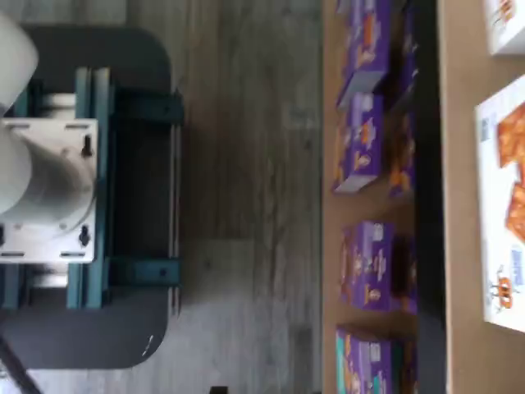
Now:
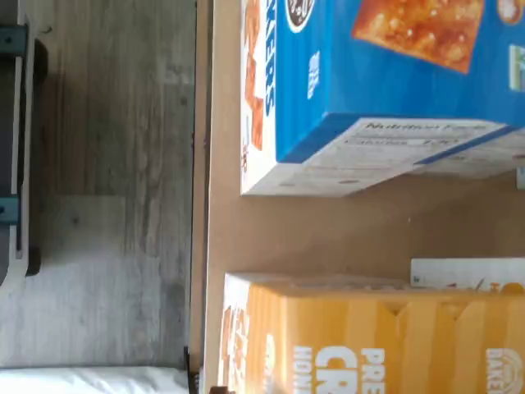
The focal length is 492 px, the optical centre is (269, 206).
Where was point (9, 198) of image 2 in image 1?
[169, 261]
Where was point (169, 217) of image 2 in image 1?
[295, 261]
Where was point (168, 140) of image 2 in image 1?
[293, 184]
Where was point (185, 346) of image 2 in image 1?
[316, 391]
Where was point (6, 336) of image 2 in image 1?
[145, 376]
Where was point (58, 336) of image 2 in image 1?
[193, 377]
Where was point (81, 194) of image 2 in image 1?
[212, 239]
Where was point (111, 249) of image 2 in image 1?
[241, 292]
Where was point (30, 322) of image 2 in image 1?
[168, 363]
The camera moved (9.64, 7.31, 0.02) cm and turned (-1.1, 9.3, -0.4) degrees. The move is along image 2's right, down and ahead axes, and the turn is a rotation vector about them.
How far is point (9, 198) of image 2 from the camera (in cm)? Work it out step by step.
Match in image 1: (169, 261)
Lens distortion: small
Without the rotation = (169, 261) rotated by (1.1, -9.3, 0.4) degrees = (82, 253)
Disparity in x = 82 - 9 = 73 px
Pixels from centre = 82 - 269 = -187 px
Depth = (focal length × move right - pixels from centre × move ahead) / disparity = (492 × 9.64 - (-187) × 0.02) / 73 = (4742.88 - (-3.74)) / 73 = 4746.62 / 73 = 65.0 cm
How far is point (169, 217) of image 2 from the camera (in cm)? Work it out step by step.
Match in image 1: (295, 261)
Lens distortion: small
Without the rotation = (295, 261) rotated by (1.1, -9.3, 0.4) degrees = (215, 252)
Disparity in x = 215 - 169 = 46 px
Pixels from centre = 215 - 269 = -54 px
Depth = (focal length × move right - pixels from centre × move ahead) / disparity = (492 × 9.64 - (-54) × 0.02) / 46 = (4742.88 - (-1.08)) / 46 = 4743.96 / 46 = 103.1 cm
